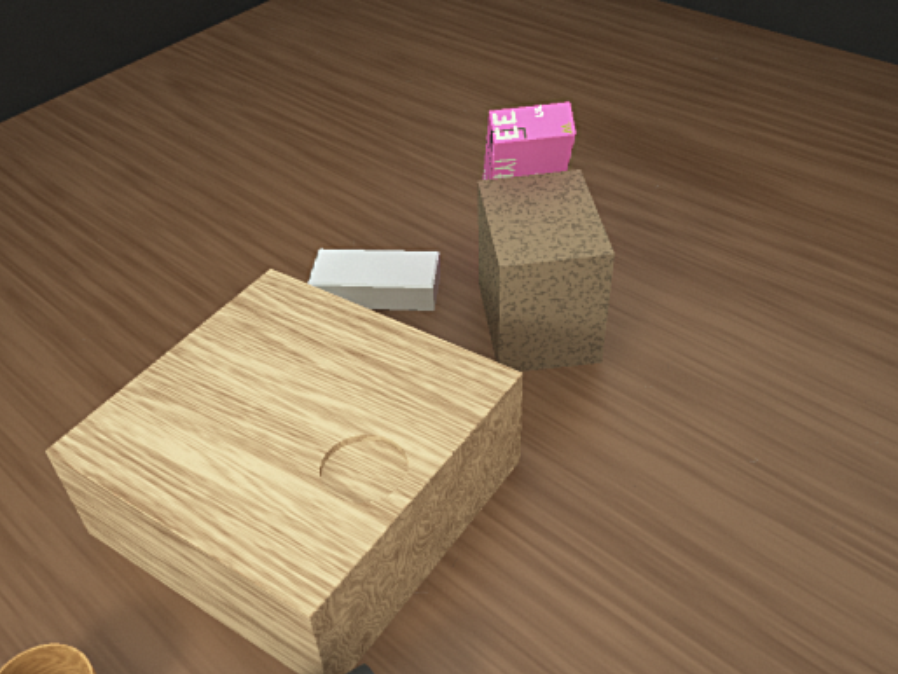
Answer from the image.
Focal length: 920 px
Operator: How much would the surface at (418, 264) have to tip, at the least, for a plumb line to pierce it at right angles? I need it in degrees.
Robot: 0
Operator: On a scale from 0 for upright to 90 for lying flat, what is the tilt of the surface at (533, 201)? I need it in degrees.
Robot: 90
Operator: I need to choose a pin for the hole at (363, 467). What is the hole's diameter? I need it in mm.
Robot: 38
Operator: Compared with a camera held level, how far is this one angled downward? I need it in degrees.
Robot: 41
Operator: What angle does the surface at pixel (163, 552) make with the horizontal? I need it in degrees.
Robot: 90
